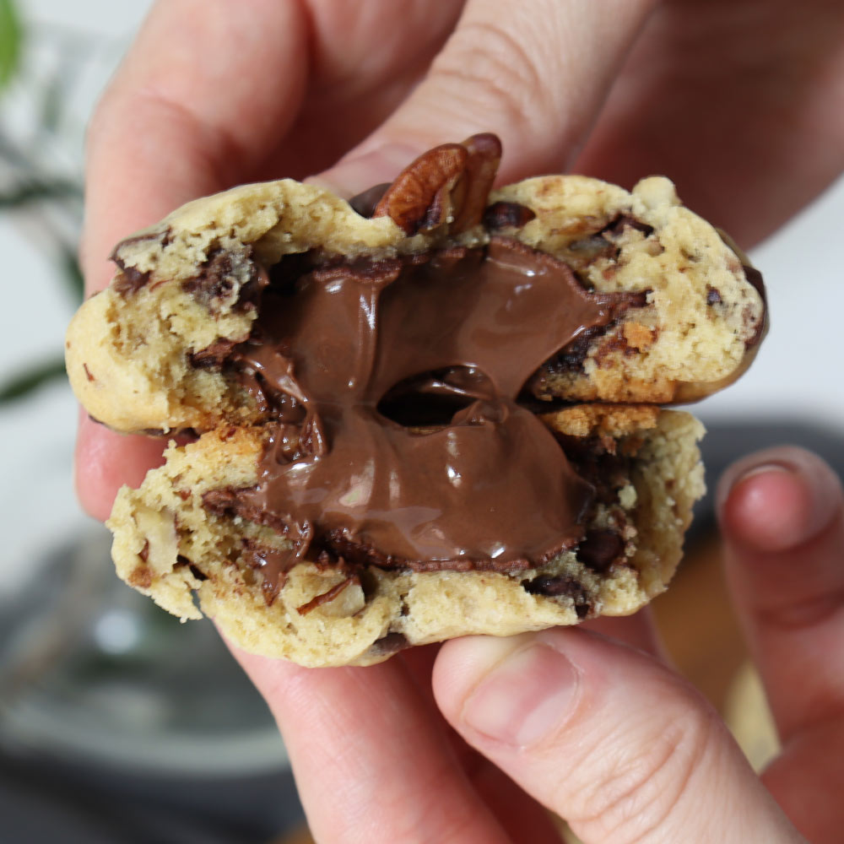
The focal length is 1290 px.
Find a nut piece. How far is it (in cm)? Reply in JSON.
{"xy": [443, 186], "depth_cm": 15.1}
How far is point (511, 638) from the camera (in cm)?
16.1
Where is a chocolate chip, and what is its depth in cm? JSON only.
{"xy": [560, 591], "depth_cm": 15.5}
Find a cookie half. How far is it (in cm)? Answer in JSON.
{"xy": [310, 227], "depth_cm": 15.4}
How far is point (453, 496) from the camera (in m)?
0.15
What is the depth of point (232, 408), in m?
0.16
